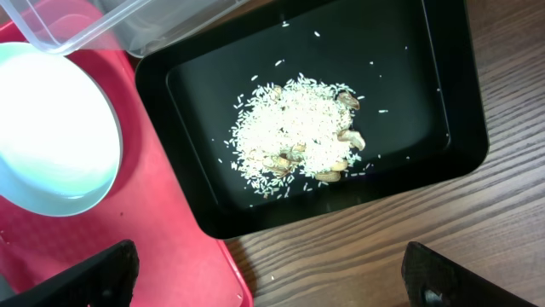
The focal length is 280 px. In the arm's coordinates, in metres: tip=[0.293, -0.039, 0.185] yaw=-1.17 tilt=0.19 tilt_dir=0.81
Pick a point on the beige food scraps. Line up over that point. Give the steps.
Beige food scraps: pixel (297, 136)
Going straight down, the gripper lands at: (285, 141)
Offset right in the picture ~ 0.012 m
Offset up in the picture ~ 0.006 m
Picture right, in the arm's axes = (cos(yaw), sin(yaw)) = (cos(-1.17), sin(-1.17)) = (0.390, -0.921)
Picture up, in the arm's axes = (-sin(yaw), cos(yaw)) = (0.921, 0.390)
Move = offset right * picture right + offset up * picture up = 0.012 * (0.390, -0.921) + 0.006 * (0.921, 0.390) = (0.010, -0.009) m
Goal = tip + move = (0.293, -0.039) + (0.010, -0.009) = (0.303, -0.048) m
Distance to move = sqrt(0.010**2 + (-0.009)**2) = 0.013 m
Already lined up (within 0.02 m)? 0.013 < 0.02, so yes
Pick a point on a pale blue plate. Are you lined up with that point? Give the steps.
Pale blue plate: pixel (51, 136)
Going straight down, the gripper lands at: (285, 141)
Offset right in the picture ~ -0.259 m
Offset up in the picture ~ 0.000 m
Picture right, in the arm's axes = (cos(yaw), sin(yaw)) = (cos(-1.17), sin(-1.17)) = (0.390, -0.921)
Picture up, in the arm's axes = (-sin(yaw), cos(yaw)) = (0.921, 0.390)
Move = offset right * picture right + offset up * picture up = -0.259 * (0.390, -0.921) + 0.000 * (0.921, 0.390) = (-0.101, 0.239) m
Goal = tip + move = (0.293, -0.039) + (-0.101, 0.239) = (0.192, 0.200) m
Distance to move = sqrt((-0.101)**2 + 0.239**2) = 0.259 m
Lined up (within 0.02 m)? 0.259 >= 0.02, so no
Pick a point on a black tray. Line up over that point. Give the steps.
Black tray: pixel (426, 101)
Going straight down, the gripper lands at: (285, 141)
Offset right in the picture ~ 0.131 m
Offset up in the picture ~ 0.040 m
Picture right, in the arm's axes = (cos(yaw), sin(yaw)) = (cos(-1.17), sin(-1.17)) = (0.390, -0.921)
Picture up, in the arm's axes = (-sin(yaw), cos(yaw)) = (0.921, 0.390)
Move = offset right * picture right + offset up * picture up = 0.131 * (0.390, -0.921) + 0.040 * (0.921, 0.390) = (0.088, -0.105) m
Goal = tip + move = (0.293, -0.039) + (0.088, -0.105) = (0.381, -0.144) m
Distance to move = sqrt(0.088**2 + (-0.105)**2) = 0.137 m
Already lined up (within 0.02 m)? 0.137 >= 0.02, so no
